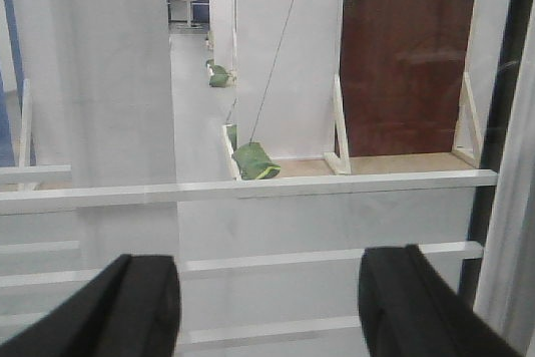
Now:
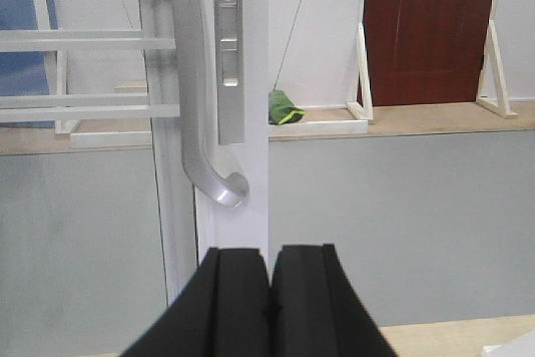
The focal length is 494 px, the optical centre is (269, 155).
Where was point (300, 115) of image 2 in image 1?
[276, 171]
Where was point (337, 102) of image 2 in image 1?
[313, 153]
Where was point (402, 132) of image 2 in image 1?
hidden
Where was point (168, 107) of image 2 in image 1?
hidden
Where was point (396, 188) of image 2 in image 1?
hidden
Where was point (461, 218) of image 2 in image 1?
hidden
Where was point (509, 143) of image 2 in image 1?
hidden
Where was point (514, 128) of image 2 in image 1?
hidden
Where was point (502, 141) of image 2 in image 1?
hidden
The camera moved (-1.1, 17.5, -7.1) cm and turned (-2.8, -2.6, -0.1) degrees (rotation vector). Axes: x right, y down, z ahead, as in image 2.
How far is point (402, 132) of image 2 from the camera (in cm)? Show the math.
Same point in image 1: hidden, so can't triangulate
Depth by eye ≈ 284.3 cm
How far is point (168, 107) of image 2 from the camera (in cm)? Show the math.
Same point in image 1: hidden, so can't triangulate
Depth by eye ≈ 48.3 cm
